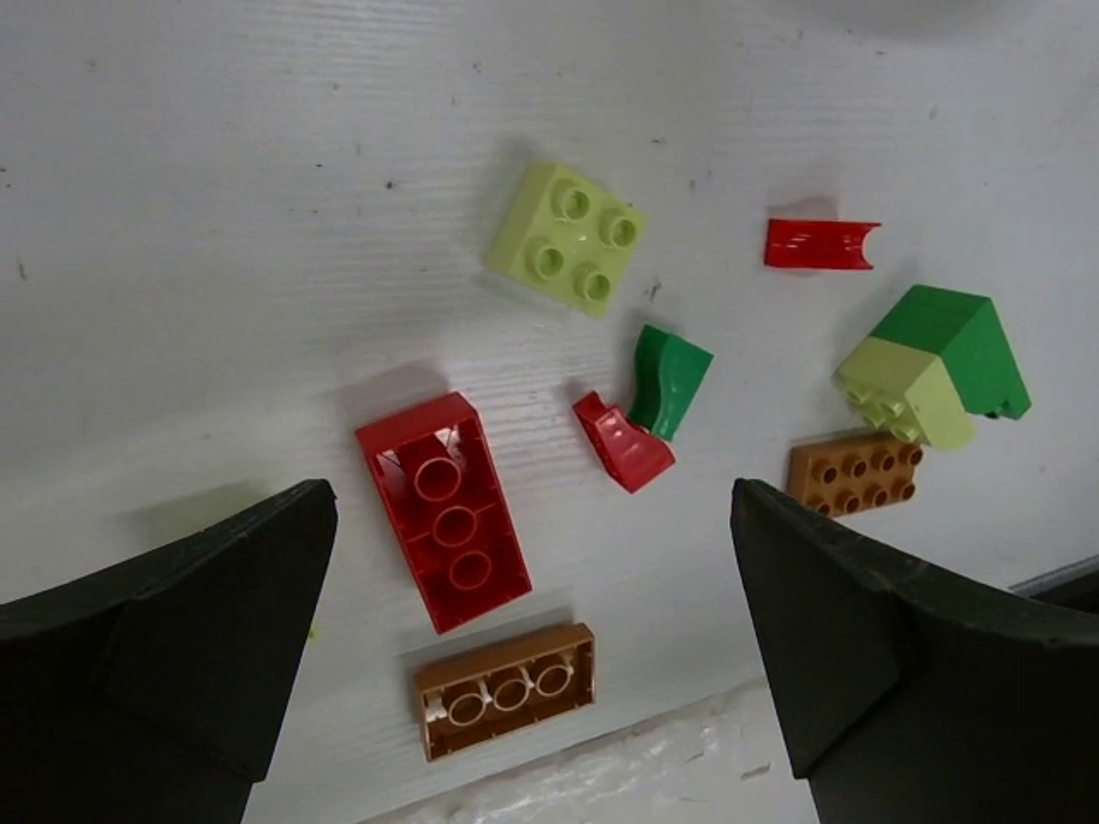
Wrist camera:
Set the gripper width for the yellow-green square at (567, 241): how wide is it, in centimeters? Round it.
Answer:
Something like 4 centimeters.
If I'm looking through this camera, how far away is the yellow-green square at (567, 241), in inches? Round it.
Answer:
Roughly 7 inches.
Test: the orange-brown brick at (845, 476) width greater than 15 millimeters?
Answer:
yes
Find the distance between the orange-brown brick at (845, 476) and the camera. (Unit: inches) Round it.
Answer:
Looks like 11 inches.
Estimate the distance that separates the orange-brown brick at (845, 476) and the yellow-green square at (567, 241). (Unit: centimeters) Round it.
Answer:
About 16 centimeters apart.
